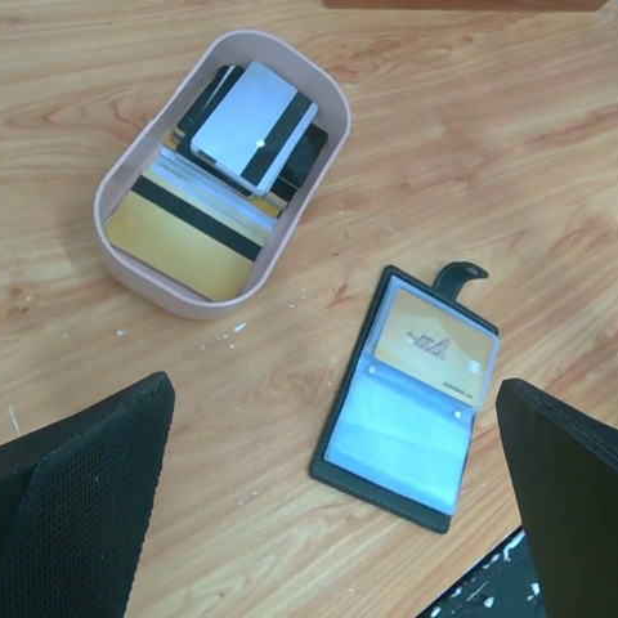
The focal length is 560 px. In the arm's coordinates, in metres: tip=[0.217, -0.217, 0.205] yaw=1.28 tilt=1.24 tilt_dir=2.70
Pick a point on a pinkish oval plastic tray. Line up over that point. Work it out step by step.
Pinkish oval plastic tray: at (192, 304)
Where the gripper would land: (202, 448)
Gap right in the picture ~ -0.020 m
Gap up in the picture ~ 0.072 m
Picture right, in the arm's axes = (cos(yaw), sin(yaw)) = (cos(1.28), sin(1.28)) = (0.287, 0.958)
Picture up, in the arm's axes = (-sin(yaw), cos(yaw)) = (-0.958, 0.287)
Move = gap right * picture right + gap up * picture up = -0.020 * (0.287, 0.958) + 0.072 * (-0.958, 0.287) = (-0.075, 0.002) m
Target = tip + move = (0.217, -0.217) + (-0.075, 0.002) = (0.142, -0.215) m
Length of the move = sqrt((-0.075)**2 + 0.002**2) = 0.075 m
Lined up before the move (within 0.02 m)? 0.075 >= 0.02, so no
